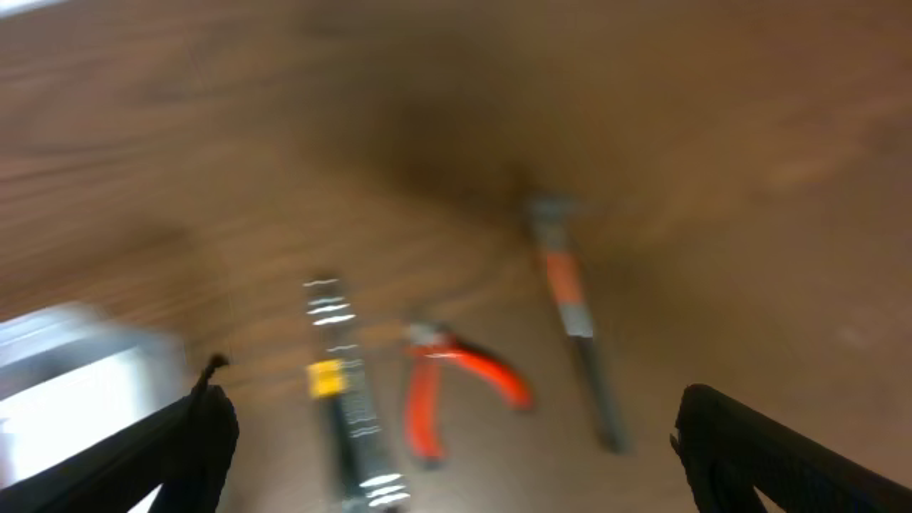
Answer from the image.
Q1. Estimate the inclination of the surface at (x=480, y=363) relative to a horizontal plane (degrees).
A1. 0°

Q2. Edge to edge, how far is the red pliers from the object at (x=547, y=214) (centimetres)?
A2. 3.7 cm

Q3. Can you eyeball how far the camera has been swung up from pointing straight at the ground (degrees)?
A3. 12°

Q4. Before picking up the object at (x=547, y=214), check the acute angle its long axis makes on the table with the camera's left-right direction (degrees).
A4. 79°

